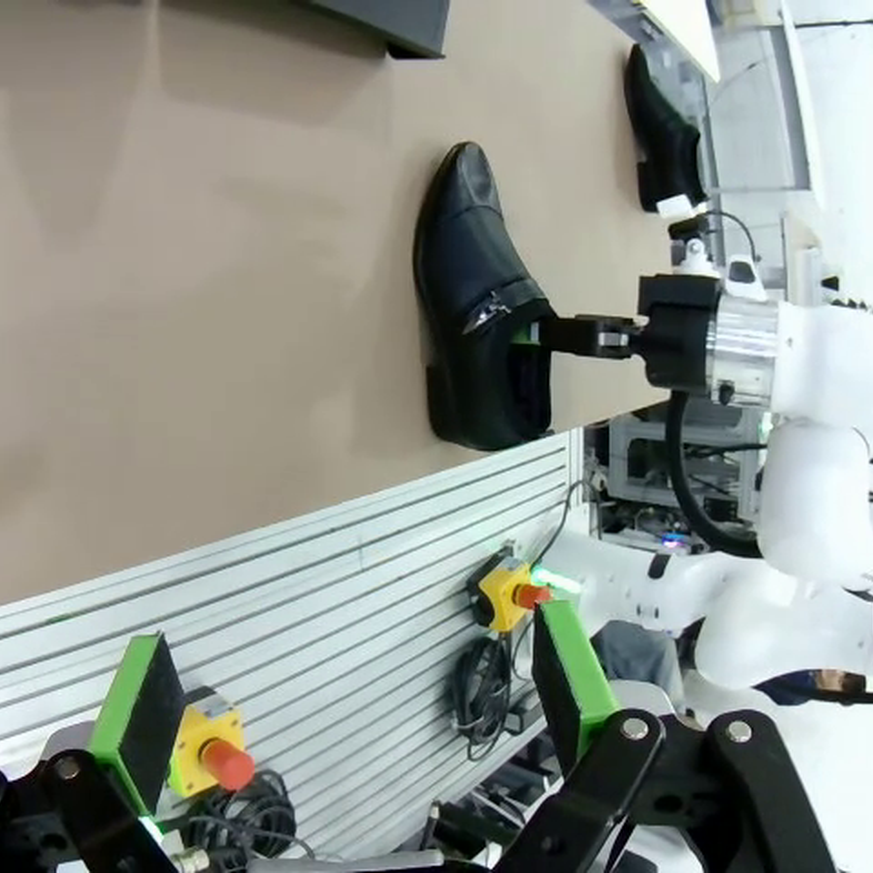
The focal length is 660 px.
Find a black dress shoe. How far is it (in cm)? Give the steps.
Location: (490, 401)
Edges: (423, 302), (539, 290)
Apparent size = √((539 − 423)² + (302 − 290)²) = 117 px
Real size ≈ 9.8 cm
Depth = focal length × real size / apparent size = 660 × 9.8 / 117 = 55.3 cm
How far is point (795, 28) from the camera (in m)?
2.89
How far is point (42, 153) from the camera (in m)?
0.33
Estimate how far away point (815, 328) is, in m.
0.39
